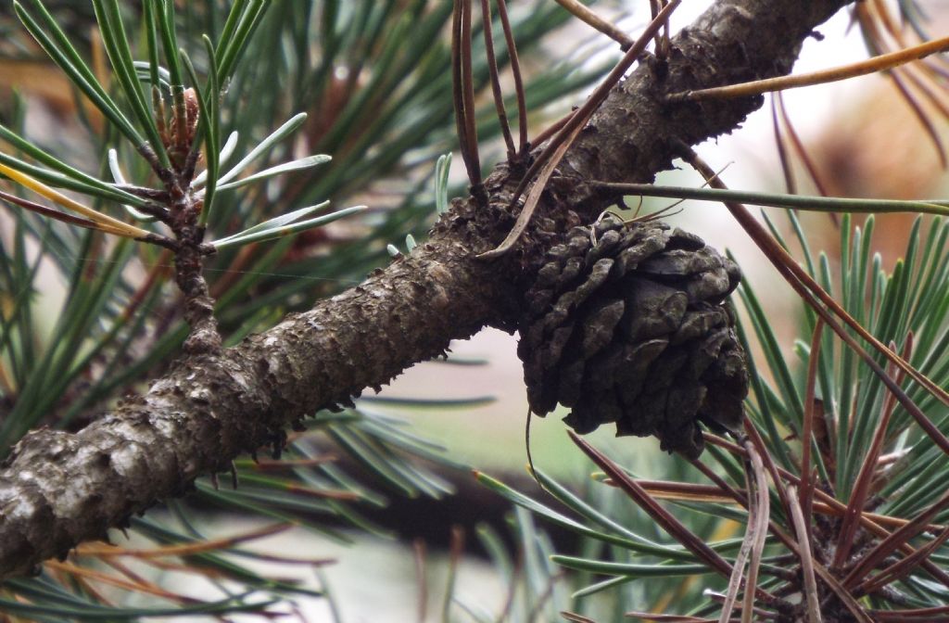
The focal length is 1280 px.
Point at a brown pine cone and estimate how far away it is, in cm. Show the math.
Position in the image: (635, 335)
Opposite edges: (548, 255), (740, 425)
Size in the image = √((740 − 548)² + (425 − 255)²) = 256 px
Physical size ≈ 4.3 cm
Distance = focal length × physical size ÷ size in the image = 1280 × 4.3 ÷ 256 = 21.5 cm
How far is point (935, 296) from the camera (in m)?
0.258
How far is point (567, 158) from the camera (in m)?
0.227
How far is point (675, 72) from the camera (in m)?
0.228
